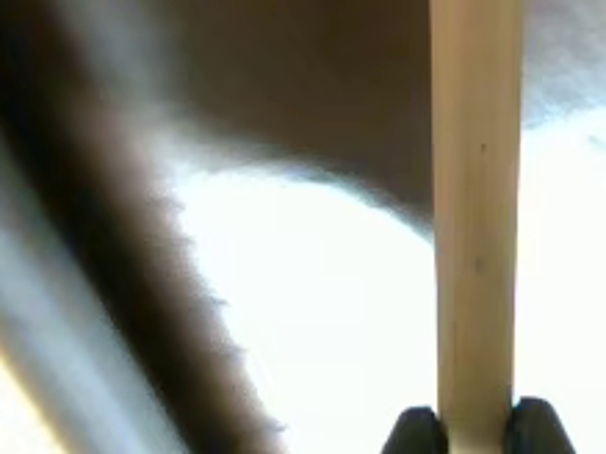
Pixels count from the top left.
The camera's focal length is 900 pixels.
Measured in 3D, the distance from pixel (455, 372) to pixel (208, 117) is 44 millimetres.
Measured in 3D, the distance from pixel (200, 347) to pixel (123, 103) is 36 millimetres.
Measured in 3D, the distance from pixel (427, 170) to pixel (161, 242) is 35 millimetres.
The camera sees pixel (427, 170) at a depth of 110 millimetres.
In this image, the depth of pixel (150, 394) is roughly 132 millimetres.
